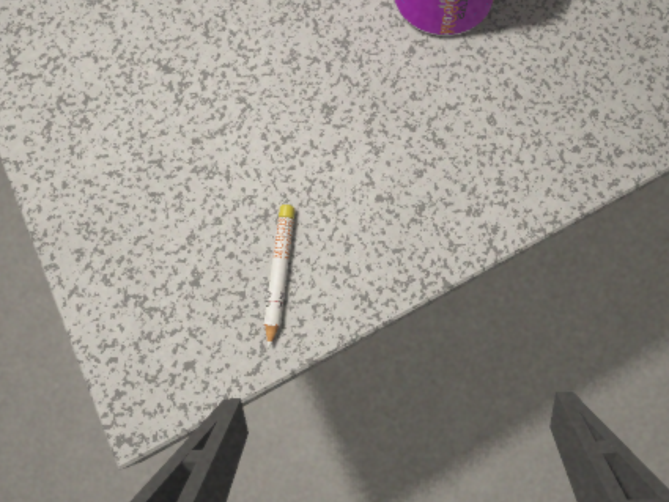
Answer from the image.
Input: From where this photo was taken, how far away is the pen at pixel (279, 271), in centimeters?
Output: roughly 28.9 cm
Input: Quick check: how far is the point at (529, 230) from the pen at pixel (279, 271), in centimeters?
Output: roughly 16.3 cm
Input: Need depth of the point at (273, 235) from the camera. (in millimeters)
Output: roughly 306 mm
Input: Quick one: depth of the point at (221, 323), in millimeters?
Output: roughly 296 mm
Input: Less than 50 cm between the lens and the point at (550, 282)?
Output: no
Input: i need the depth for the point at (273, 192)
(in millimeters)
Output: roughly 314 mm
